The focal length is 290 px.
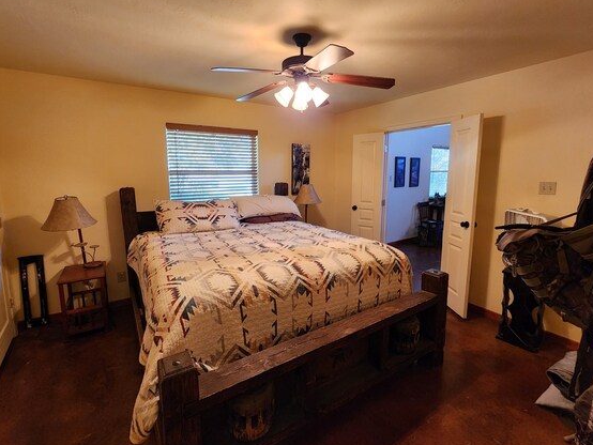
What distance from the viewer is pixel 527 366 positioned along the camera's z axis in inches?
87.8

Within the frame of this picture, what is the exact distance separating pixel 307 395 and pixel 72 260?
269 centimetres

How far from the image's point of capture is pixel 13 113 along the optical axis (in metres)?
2.44

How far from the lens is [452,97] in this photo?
119 inches

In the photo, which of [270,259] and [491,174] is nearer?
[270,259]

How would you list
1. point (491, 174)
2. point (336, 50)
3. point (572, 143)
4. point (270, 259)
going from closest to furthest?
point (336, 50) → point (270, 259) → point (572, 143) → point (491, 174)

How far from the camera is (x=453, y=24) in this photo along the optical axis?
1768mm

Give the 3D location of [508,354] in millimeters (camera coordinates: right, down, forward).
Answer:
(1678, 1040, 2366)

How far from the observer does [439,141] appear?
5.85 metres

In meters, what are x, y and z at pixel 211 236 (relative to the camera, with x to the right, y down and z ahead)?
(-0.78, 0.13, 2.59)

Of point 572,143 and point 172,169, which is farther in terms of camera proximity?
point 172,169

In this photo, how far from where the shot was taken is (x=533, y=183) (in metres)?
2.56

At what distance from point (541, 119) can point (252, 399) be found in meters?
3.04

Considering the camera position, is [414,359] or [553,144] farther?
[553,144]

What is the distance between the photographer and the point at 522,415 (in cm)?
179

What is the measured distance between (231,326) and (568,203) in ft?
9.07

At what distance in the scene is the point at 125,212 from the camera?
9.40 ft

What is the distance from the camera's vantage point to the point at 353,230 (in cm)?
429

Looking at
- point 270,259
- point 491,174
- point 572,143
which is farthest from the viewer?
point 491,174

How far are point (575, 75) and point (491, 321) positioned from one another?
2210mm

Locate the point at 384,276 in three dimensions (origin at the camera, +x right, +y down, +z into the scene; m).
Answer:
(0.60, 0.37, 2.01)

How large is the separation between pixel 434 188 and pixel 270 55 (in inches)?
197

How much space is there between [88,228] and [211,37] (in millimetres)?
2266
